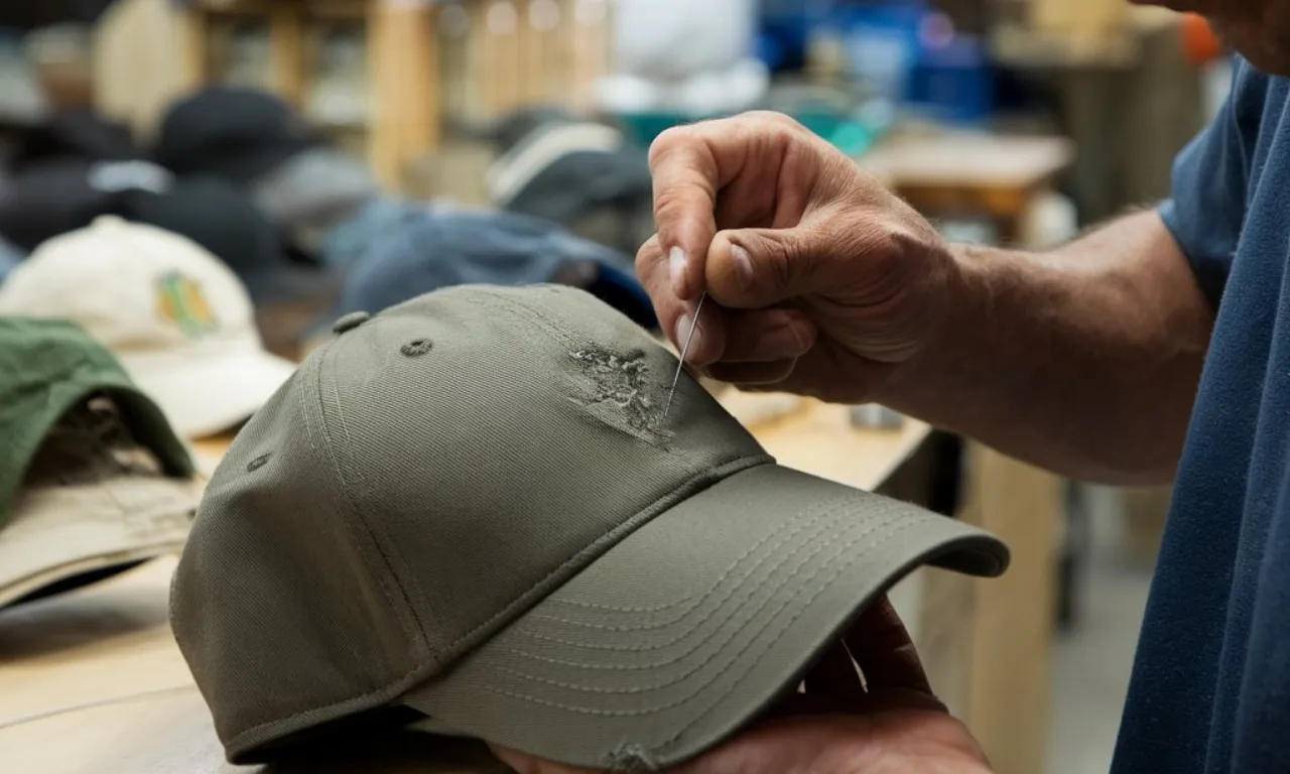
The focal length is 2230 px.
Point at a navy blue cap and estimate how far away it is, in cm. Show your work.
Pixel: (471, 257)
Opposite edges: (327, 247), (631, 270)
Apparent size = √((631 - 327)² + (270 - 247)²) = 305 px
True size ≈ 15.3 cm
Depth = focal length · true size / apparent size = 2230 · 15.3 / 305 = 111.9 cm
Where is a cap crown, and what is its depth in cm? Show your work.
Pixel: (431, 498)
Opposite edges: (183, 648), (663, 349)
Apparent size = √((663 - 183)² + (648 - 349)²) = 566 px
True size ≈ 16.4 cm
Depth = focal length · true size / apparent size = 2230 · 16.4 / 566 = 64.6 cm
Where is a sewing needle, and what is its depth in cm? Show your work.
Pixel: (684, 354)
Opposite edges: (663, 418), (704, 290)
Apparent size = √((704 - 663)² + (418 - 290)²) = 134 px
True size ≈ 4.2 cm
Depth = focal length · true size / apparent size = 2230 · 4.2 / 134 = 69.9 cm
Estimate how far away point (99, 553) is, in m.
0.771
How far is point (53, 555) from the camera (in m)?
0.765
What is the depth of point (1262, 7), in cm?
60.6
